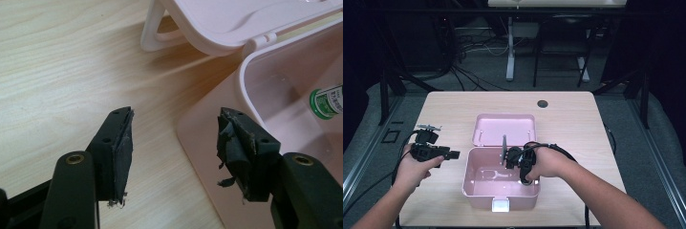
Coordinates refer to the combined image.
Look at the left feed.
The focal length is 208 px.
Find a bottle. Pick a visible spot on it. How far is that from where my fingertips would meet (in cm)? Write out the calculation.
Where the fingertips would meet: at (176, 127), depth: about 11.4 cm
Bottle: at (335, 99), depth: about 22.7 cm
Forward = object depth - fingertip depth = 22.7 - 11.4 = 11.3 cm
Right of the fingertips: about 18.6 cm
Down from the fingertips: about -2.4 cm
Distance = sqrt(forward^2 + right^2 + down^2) = sqrt(11.3^2 + 18.6^2 + (-2.4)^2) = 21.9 cm
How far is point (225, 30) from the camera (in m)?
0.164
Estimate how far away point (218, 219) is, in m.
0.223
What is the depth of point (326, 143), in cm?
28.9
